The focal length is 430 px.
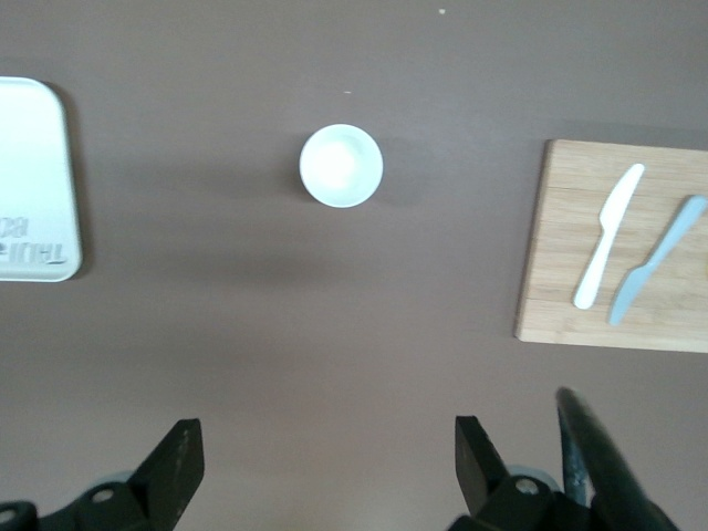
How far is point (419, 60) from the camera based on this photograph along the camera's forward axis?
0.454m

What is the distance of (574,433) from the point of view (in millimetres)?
103

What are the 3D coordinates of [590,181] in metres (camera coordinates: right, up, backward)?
(0.261, 0.095, -0.475)

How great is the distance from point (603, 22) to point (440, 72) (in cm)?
17.8

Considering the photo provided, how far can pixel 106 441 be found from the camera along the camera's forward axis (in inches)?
21.87

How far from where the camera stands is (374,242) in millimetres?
500

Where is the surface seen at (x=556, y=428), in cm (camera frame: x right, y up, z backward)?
(26.5, -21.4, -56.3)

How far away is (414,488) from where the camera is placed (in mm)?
581

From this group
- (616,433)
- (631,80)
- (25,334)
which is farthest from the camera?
(616,433)

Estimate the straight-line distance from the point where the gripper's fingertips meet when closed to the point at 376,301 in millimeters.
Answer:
355

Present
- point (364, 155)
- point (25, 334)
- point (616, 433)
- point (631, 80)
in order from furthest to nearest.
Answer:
point (616, 433) > point (25, 334) > point (631, 80) > point (364, 155)

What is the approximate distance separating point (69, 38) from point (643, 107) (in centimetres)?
62.1

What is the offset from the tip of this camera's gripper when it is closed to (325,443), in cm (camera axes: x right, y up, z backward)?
(-3.0, -17.1, -39.8)

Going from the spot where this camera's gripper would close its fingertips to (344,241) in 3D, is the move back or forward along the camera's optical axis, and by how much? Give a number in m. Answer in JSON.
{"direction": "forward", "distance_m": 0.336}

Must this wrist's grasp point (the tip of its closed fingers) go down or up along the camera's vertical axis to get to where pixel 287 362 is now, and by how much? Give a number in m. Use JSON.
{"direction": "down", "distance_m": 0.059}

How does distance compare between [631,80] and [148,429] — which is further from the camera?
[148,429]

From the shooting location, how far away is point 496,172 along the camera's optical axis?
0.483 m

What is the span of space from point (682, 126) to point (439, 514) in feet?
1.879

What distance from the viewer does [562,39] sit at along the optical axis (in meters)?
0.451

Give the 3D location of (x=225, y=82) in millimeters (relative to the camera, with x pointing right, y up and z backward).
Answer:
(-141, 198, -456)

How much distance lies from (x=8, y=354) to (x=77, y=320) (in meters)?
0.102

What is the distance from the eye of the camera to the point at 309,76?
45.6cm

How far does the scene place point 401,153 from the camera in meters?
0.477

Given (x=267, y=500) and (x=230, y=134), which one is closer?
(x=230, y=134)

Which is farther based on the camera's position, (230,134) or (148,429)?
(148,429)

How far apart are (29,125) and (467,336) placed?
55.2cm

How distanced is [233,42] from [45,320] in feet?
1.299
